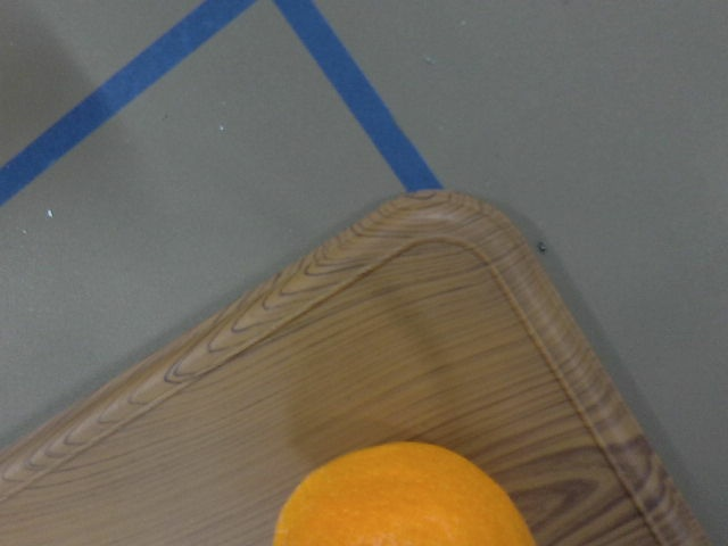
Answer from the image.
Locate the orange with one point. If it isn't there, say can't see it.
[405, 501]
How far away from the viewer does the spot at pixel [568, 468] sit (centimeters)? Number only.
16.0
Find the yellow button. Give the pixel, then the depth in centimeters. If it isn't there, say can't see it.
can't see it
